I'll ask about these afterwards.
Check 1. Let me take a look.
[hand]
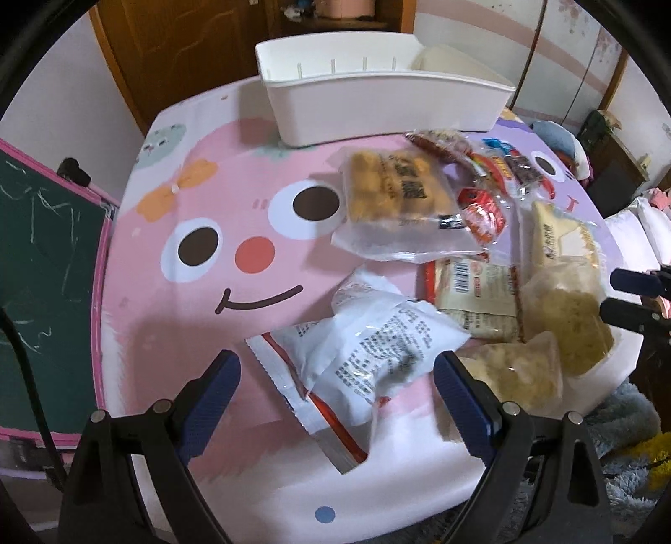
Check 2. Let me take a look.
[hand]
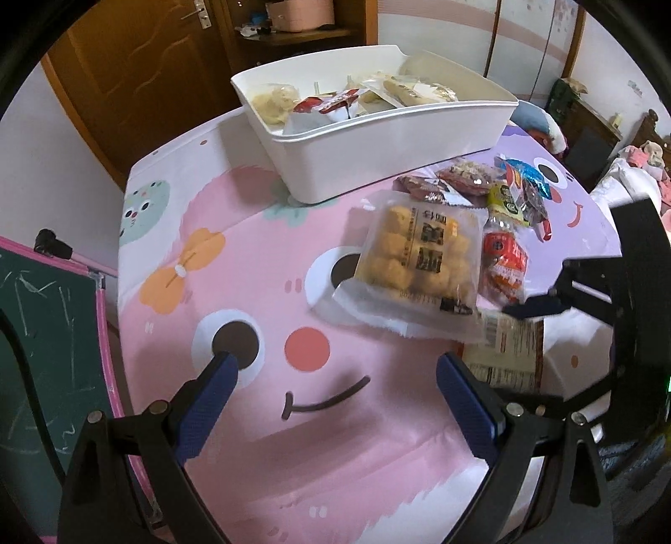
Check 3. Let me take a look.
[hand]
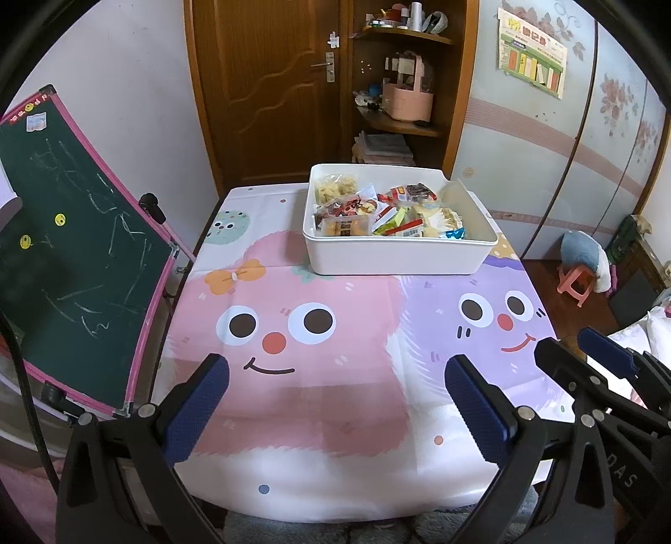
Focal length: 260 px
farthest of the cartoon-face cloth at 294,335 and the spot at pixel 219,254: the spot at pixel 219,254
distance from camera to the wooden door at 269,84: 109.8cm
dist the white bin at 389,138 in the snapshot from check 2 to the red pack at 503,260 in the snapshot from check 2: 13.9cm
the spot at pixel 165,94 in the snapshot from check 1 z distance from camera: 89.7cm
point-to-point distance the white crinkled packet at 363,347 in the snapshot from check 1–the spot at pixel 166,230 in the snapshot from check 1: 22.1cm
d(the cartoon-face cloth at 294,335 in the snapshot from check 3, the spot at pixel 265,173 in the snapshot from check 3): 150.8cm
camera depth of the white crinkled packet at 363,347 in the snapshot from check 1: 12.1cm
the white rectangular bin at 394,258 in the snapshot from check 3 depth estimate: 38.1cm
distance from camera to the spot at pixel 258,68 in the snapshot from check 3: 100.6cm
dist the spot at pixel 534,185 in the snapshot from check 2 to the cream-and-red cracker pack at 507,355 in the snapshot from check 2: 21.8cm
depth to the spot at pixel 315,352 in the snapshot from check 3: 33.4cm
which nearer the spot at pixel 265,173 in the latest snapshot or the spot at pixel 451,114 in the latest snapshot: the spot at pixel 451,114 in the latest snapshot
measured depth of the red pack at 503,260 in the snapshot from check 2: 17.0cm
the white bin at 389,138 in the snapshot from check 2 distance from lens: 19.6cm
